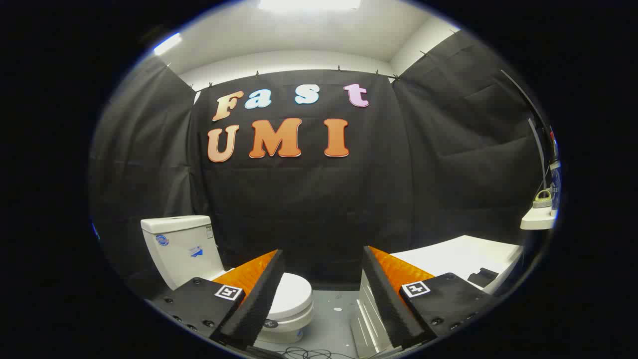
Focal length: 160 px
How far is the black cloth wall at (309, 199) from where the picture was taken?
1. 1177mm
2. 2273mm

1.

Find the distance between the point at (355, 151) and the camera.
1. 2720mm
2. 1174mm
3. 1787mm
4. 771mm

2.

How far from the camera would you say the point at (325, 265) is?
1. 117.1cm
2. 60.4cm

1.

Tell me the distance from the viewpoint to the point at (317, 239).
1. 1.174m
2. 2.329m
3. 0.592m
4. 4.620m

1.

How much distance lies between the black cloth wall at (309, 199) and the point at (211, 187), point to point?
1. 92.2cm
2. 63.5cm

1.

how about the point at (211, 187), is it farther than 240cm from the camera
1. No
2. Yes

1.

